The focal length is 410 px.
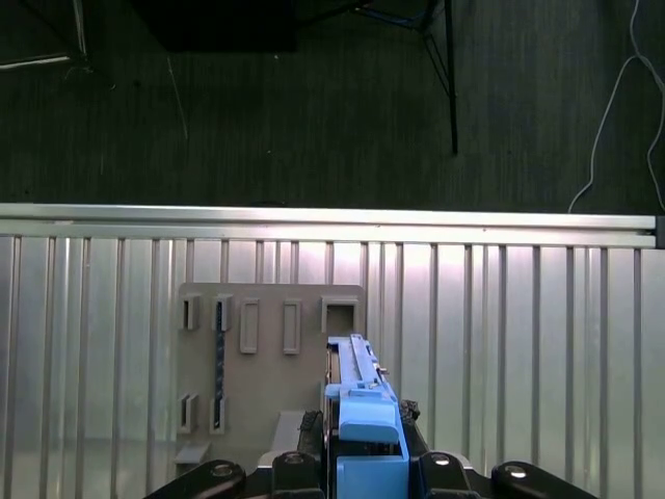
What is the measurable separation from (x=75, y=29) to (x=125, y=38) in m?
0.142

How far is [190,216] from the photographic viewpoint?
1.522ft

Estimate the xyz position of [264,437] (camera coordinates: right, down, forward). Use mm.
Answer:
(-75, 202, 452)

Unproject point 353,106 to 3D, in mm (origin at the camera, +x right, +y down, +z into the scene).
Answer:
(65, -454, 1262)

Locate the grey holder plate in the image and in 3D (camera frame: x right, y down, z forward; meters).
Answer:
(271, 343), at (-0.067, 0.098, 0.452)

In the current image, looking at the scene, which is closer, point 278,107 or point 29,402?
point 29,402

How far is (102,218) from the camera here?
18.37 inches

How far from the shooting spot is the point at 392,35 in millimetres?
1272

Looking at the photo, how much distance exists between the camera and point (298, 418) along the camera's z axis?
0.434 m

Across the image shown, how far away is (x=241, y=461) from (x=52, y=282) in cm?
29.4

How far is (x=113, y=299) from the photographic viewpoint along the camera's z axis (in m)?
0.461

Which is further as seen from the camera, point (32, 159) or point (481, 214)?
point (32, 159)

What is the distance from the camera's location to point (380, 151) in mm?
1258

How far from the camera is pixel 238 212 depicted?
46.3 cm

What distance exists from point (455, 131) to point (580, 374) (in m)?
0.910

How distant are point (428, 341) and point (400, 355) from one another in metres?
0.035

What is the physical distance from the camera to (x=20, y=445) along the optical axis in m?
0.458

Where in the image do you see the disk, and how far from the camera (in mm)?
[356, 399], 131 mm
